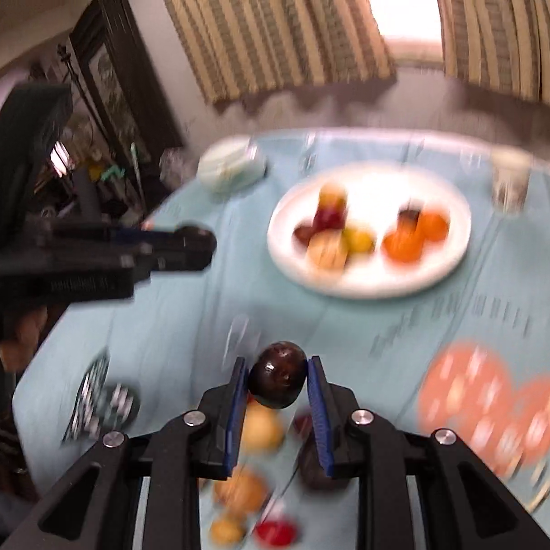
The small dark plum at [276, 378] has a depth from the camera of 0.115m.
The paper cup at [507, 204] has a depth from the camera of 0.272m.
The white plate at [379, 188] has a depth from the camera of 0.374m.
The orange at [432, 223] has a depth from the camera of 0.266m.
A gripper closing on the small dark plum at [276, 378] needs an opening of about 0.023m.
